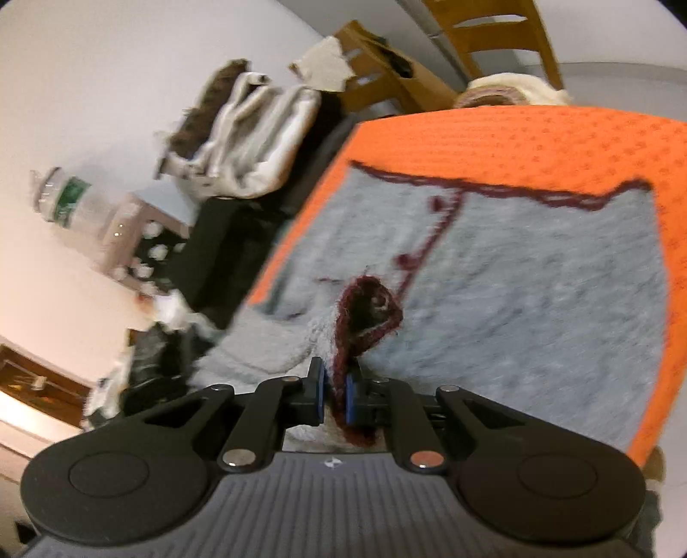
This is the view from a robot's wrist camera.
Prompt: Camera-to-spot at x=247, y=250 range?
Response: It's about 584 millimetres away.

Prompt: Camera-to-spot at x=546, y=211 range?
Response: It's about 234 millimetres away.

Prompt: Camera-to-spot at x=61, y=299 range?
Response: It's about 924 millimetres away.

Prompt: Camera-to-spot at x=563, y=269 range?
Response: It's about 204 millimetres away.

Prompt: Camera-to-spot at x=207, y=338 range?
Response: It's about 664 millimetres away.

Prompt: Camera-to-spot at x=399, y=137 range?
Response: It's about 475 millimetres away.

